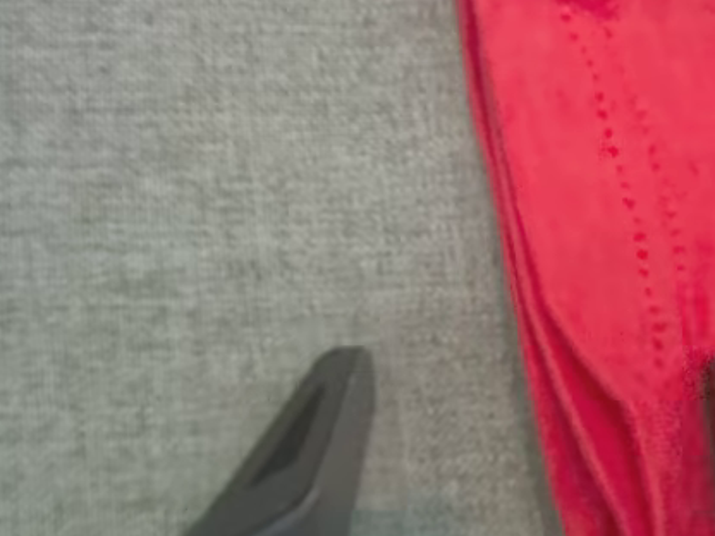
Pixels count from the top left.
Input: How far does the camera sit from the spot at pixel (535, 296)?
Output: about 9.7 centimetres
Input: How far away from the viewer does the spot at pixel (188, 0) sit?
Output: about 11.1 centimetres
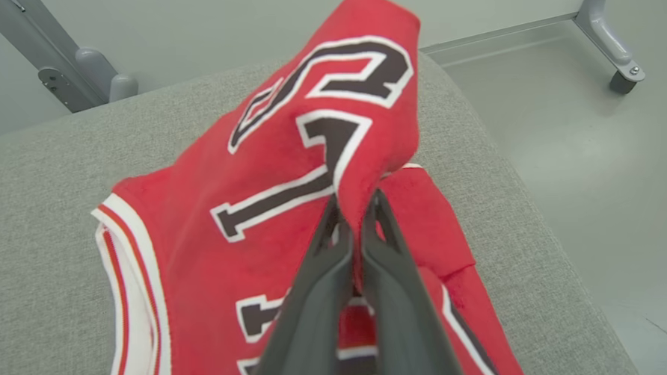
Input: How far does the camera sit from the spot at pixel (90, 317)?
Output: about 22.7 centimetres
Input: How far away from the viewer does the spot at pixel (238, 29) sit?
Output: about 61.8 centimetres
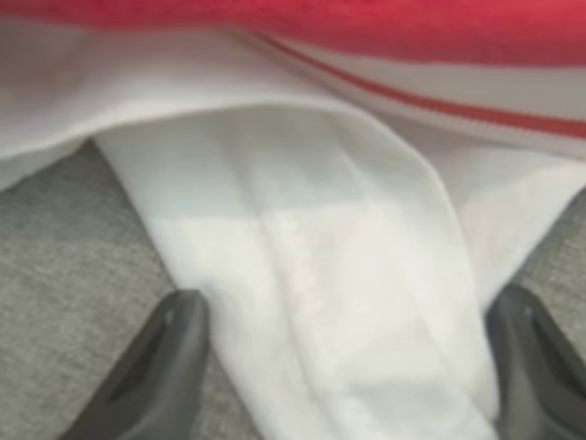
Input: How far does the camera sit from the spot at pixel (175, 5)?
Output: about 8.0 centimetres
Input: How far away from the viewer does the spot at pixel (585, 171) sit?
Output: about 9.8 centimetres
